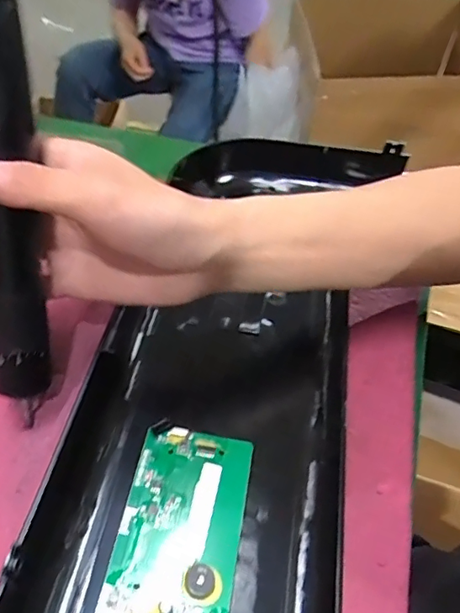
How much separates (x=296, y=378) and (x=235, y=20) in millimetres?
1331

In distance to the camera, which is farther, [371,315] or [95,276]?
[371,315]

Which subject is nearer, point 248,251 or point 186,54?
point 248,251

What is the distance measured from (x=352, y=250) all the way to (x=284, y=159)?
181 millimetres

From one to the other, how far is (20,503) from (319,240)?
21.3 centimetres

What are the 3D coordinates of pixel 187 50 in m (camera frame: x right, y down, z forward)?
(-0.121, -0.705, 1.499)

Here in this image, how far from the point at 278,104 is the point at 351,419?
3.815ft

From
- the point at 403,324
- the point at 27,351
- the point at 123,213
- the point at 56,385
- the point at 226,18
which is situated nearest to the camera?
the point at 123,213

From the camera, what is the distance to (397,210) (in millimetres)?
310

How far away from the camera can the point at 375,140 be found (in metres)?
1.360

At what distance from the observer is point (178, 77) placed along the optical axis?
61.77 inches

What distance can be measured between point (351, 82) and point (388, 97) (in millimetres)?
90

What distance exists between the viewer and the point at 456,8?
5.103 ft

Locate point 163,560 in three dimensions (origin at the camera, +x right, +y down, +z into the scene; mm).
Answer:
(-32, 124, 247)

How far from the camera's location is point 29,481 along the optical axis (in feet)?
0.904

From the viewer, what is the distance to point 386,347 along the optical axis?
0.361 m

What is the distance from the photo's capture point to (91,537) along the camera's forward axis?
0.254 metres

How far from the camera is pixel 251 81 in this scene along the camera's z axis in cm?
132.4

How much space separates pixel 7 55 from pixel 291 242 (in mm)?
157

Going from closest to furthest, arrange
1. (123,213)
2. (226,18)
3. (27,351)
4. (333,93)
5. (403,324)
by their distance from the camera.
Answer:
(123,213)
(27,351)
(403,324)
(333,93)
(226,18)

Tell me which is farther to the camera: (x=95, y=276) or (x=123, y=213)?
(x=95, y=276)

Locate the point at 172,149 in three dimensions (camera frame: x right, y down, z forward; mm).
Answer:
(-60, -161, 552)

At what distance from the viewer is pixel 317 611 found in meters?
0.225
